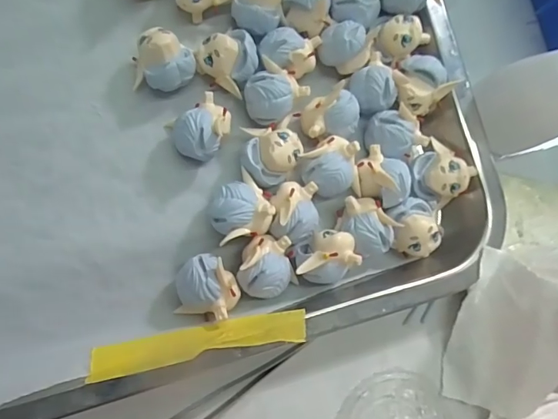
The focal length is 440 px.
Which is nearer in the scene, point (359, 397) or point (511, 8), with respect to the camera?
point (359, 397)

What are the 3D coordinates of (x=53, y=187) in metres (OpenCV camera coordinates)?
(-0.103, -0.010, 0.193)

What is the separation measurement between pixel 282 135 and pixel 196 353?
102 mm

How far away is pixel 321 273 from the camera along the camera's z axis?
0.646ft

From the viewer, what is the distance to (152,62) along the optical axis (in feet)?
0.639

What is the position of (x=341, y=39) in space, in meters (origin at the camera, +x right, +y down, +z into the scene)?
(0.029, -0.081, 0.212)

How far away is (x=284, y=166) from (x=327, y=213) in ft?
0.127

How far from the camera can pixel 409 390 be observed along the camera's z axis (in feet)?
0.732

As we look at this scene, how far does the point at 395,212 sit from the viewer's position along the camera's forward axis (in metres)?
0.216

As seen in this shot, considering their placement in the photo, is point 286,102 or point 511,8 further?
point 511,8

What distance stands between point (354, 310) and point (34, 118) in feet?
0.562

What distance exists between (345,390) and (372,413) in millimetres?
17

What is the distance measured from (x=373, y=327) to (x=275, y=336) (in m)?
0.061

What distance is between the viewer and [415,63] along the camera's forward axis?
220 mm

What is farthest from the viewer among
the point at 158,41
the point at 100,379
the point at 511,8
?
the point at 511,8

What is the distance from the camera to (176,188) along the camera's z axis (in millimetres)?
207

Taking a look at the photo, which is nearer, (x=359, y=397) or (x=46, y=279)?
(x=46, y=279)

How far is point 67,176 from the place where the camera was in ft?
0.639

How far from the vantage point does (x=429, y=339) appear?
230 millimetres

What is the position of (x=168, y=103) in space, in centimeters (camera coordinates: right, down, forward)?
(-5.4, -5.2, 21.1)

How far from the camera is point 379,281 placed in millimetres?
222

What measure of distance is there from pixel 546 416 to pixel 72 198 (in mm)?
254

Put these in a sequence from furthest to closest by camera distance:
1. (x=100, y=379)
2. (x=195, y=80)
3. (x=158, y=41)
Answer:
(x=195, y=80)
(x=158, y=41)
(x=100, y=379)
